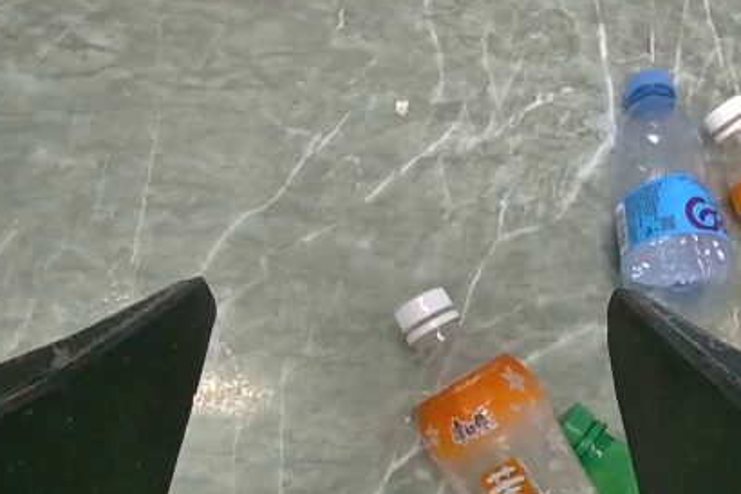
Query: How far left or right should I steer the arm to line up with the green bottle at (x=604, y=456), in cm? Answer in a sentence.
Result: The side offset from the fingertips to the green bottle at (x=604, y=456) works out to 9 centimeters right.
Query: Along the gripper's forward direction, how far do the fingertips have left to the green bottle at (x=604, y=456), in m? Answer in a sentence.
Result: Along the tool axis, the green bottle at (x=604, y=456) sits beyond the tool tip by 0.06 meters.
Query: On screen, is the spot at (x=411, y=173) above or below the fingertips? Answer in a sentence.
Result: The spot at (x=411, y=173) appears above the fingertips in the picture.
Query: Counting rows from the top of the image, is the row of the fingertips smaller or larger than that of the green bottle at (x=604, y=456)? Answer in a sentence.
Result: The row number is smaller for the fingertips.
